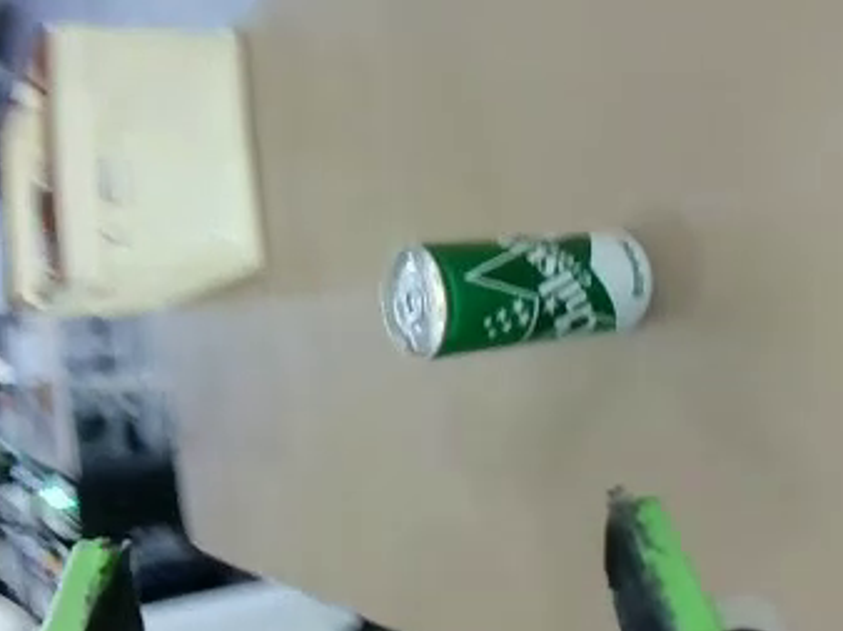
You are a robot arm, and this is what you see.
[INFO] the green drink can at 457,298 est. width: 48 millimeters
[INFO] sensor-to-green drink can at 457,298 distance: 380 millimeters
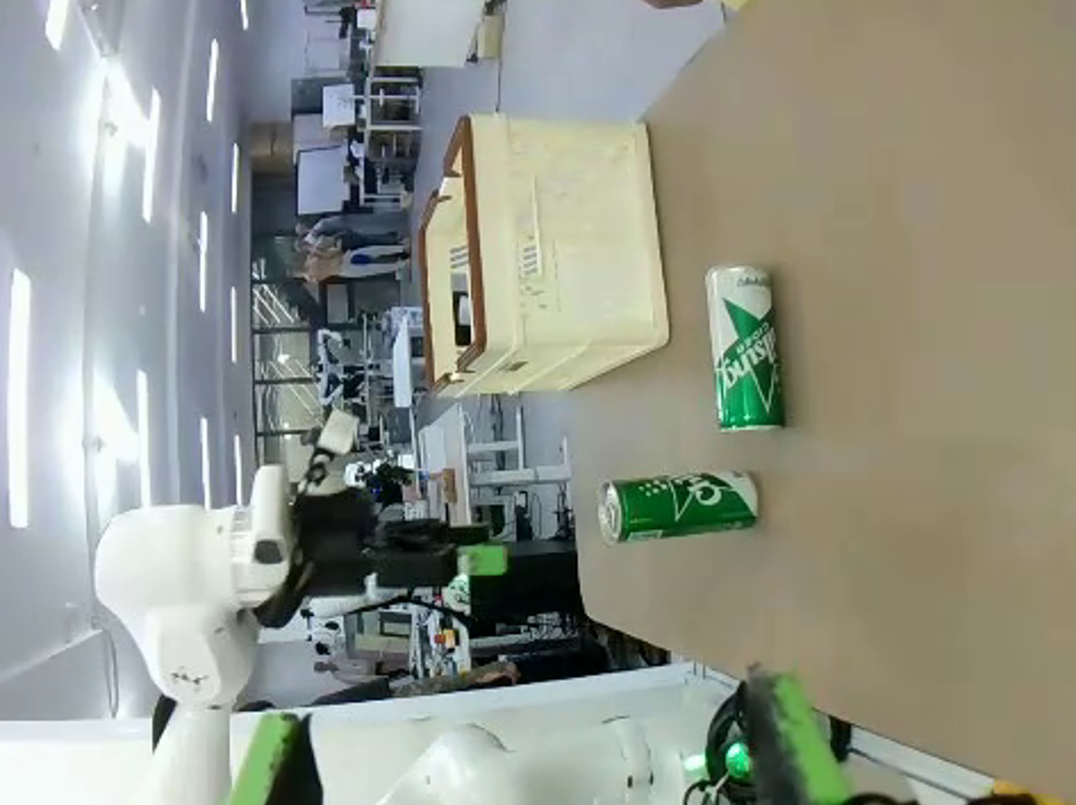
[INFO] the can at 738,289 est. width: 53 millimeters
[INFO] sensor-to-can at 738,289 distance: 617 millimeters
